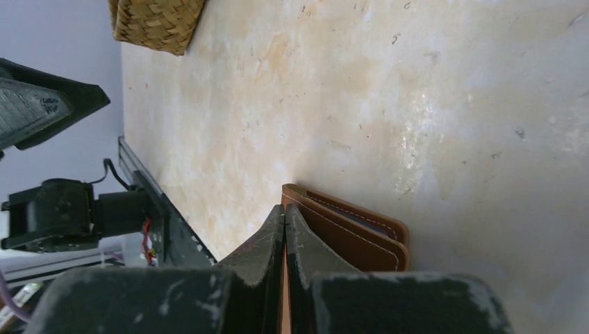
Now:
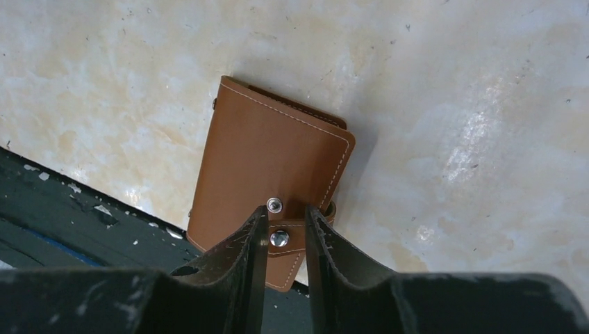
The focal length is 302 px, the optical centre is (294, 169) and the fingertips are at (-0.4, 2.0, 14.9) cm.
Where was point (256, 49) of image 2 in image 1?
[332, 159]
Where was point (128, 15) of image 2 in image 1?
[246, 127]
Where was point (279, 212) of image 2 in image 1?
out of view
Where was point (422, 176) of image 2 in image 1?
out of view
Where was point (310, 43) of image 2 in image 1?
[383, 153]
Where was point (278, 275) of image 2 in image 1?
out of view
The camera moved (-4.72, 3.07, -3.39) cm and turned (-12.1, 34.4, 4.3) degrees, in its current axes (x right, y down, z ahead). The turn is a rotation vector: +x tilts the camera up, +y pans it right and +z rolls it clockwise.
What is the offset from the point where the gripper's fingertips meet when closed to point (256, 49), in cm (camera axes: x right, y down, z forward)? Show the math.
In image 1: (332, 159)
Lens distortion: small
Corrected for the turn = (332, 159) rotated by (12.1, -34.4, -4.3) degrees = (132, 91)
Shift in x = 132 - 256 = -124 px
Pixels from centre = 132 - 294 = -162 px
Depth = (focal length · move right - pixels from centre · move ahead) / shift = (302 · (-4.72) - (-162) · (-3.39)) / (-124) = (-1425.44 - 549.18) / (-124) = -1974.62 / (-124) = 15.9 cm
Right of the camera = (x - centre x) · depth / focal length = (256 - 294) · 15.9 / 302 = -2.0 cm
Down from the camera = (y - centre y) · depth / focal length = (49 - 169) · 15.9 / 302 = -6.3 cm
Offset = (right, down, depth) - fingertips = (-2.0, -6.3, 15.9) - (-0.4, 2.0, 14.9) = (-1.6, -8.3, 1.0) cm
Between the fingers? no
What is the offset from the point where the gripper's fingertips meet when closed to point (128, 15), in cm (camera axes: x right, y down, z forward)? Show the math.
In image 1: (246, 127)
Lens distortion: small
Corrected for the turn = (246, 127) rotated by (12.1, -34.4, -4.3) degrees = (-14, 41)
Shift in x = -14 - 128 = -142 px
Pixels from centre = -14 - 294 = -308 px
Depth = (focal length · move right - pixels from centre · move ahead) / shift = (302 · (-4.72) - (-308) · (-3.39)) / (-142) = (-1425.44 - 1044.12) / (-142) = -2469.56 / (-142) = 17.4 cm
Right of the camera ≈ -9.7 cm
Down from the camera ≈ -9.0 cm
Offset = (right, down, depth) - fingertips = (-9.7, -9.0, 17.4) - (-0.4, 2.0, 14.9) = (-9.3, -11.0, 2.5) cm
Between the fingers? no
